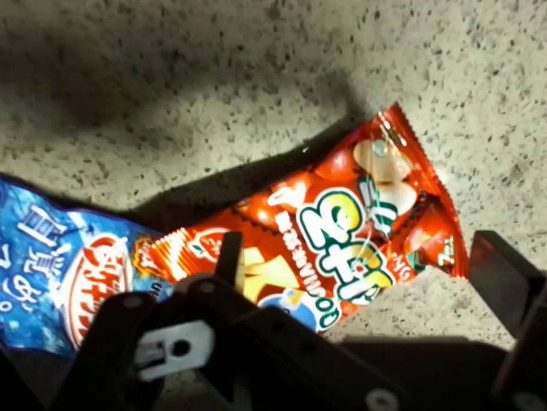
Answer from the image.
> Judging from the image, how far is the orange-red packet seen at (291, 228) from the blue packet seen at (23, 263)?
A: 0.06 m
B: 0.09 m
C: 0.12 m
C
> So how far away from us is the orange-red packet seen at (291, 228) in this picture?
A: 0.11 m
B: 0.19 m
C: 0.06 m
B
> With the spot at (318, 381) as zero, what's the depth of the spot at (362, 122)?
A: 0.13 m
B: 0.27 m
A
> Please compare the spot at (416, 275) and the spot at (275, 164) and say which is nearer to the camera.
A: the spot at (416, 275)
B: the spot at (275, 164)
B
> Could you tell me how far apart the spot at (141, 206) and the spot at (318, 381) really are?
A: 0.15 m
B: 0.24 m
C: 0.10 m
D: 0.38 m
A
> Range to the blue packet seen at (23, 263)?
A: 0.19 m
B: 0.06 m
C: 0.33 m
D: 0.11 m
A
> I'd like to know the distance between the spot at (404, 84) and the spot at (275, 164).
A: 0.17 m
B: 0.07 m
C: 0.26 m
D: 0.11 m
B
> The spot at (141, 206) — depth?
A: 0.20 m
B: 0.31 m
A
